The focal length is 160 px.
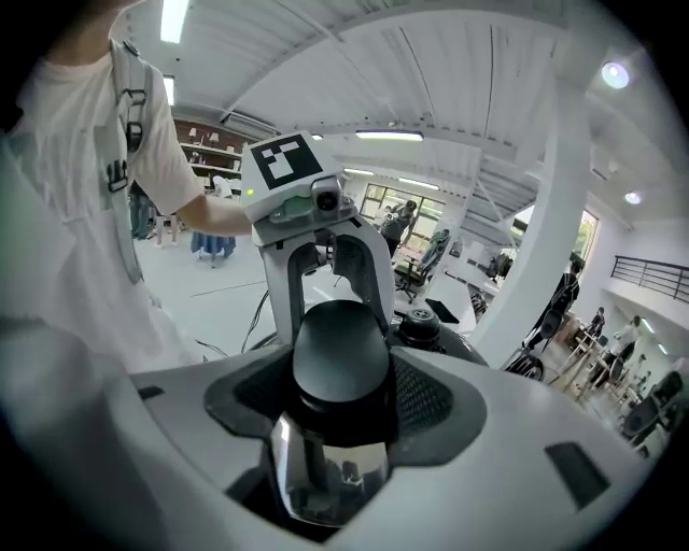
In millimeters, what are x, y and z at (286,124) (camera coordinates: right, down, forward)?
(-1441, -3710, 3184)

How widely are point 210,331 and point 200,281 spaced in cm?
82.2

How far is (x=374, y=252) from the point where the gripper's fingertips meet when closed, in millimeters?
85

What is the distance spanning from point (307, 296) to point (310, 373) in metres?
2.046

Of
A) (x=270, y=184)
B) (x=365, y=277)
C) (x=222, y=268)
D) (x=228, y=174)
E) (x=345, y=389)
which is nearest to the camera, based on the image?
(x=345, y=389)

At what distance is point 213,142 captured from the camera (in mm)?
2606

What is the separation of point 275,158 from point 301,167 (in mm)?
26

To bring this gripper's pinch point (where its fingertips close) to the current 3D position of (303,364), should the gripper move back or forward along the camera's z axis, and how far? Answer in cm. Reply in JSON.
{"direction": "back", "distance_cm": 3.3}

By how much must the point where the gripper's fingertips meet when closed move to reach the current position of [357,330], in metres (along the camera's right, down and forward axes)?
(0.016, -0.016, -0.011)

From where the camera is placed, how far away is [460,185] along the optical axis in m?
3.317

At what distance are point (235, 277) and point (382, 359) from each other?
2.301m

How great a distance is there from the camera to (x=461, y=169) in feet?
9.231

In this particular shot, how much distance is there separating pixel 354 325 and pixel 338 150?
18.815 feet

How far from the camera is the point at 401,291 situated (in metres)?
2.924

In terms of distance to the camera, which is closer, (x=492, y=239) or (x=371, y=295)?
(x=371, y=295)

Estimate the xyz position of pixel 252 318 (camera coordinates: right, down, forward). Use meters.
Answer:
(-0.893, 0.475, 1.437)

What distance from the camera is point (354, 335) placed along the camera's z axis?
0.092 meters

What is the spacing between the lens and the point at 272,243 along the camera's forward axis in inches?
5.33

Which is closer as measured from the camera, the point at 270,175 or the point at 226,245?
the point at 270,175

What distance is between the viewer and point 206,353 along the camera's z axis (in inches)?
36.57

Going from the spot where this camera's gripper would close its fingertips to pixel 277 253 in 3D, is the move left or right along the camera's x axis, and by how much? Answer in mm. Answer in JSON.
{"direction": "left", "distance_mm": 50}

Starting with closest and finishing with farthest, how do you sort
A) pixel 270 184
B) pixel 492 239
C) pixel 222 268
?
pixel 270 184 → pixel 492 239 → pixel 222 268

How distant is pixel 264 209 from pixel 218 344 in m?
1.465

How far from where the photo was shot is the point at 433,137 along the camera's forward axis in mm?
1935

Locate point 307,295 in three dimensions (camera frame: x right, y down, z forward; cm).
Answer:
(-46.7, 33.3, 205.5)

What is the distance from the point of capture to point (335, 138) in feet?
11.925

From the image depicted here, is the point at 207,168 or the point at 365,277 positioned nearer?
the point at 365,277
